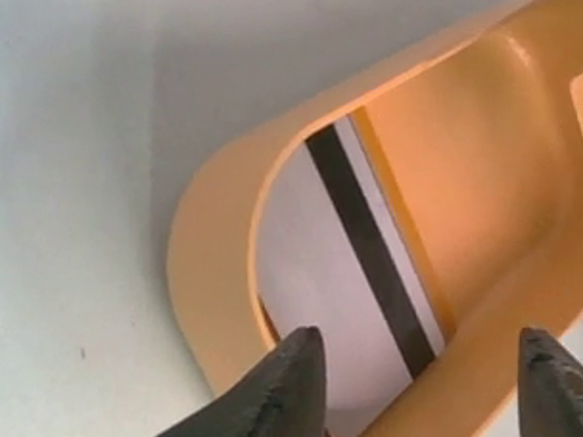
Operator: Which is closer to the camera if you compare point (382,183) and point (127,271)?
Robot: That's point (127,271).
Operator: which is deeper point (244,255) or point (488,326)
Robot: Point (488,326) is the more distant one.
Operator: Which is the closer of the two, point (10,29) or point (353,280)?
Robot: Point (10,29) is closest.
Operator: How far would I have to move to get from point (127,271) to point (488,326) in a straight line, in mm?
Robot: Roughly 124 millimetres in a straight line.
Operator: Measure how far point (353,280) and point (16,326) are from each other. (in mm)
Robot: approx 92 millimetres
